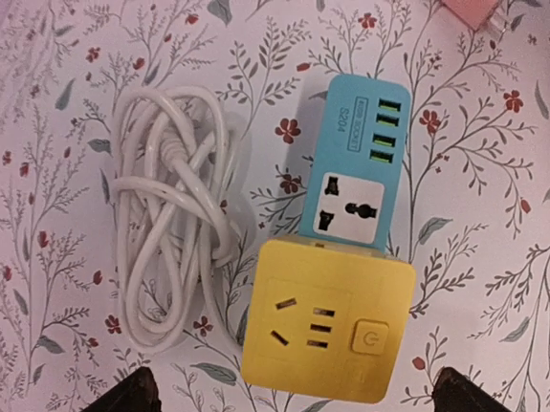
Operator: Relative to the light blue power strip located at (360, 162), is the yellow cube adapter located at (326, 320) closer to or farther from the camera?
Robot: closer
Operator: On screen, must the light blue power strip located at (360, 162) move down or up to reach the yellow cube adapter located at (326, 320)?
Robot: down
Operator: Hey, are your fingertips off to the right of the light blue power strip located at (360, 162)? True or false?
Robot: false
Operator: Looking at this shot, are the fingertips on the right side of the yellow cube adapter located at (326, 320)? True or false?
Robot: false
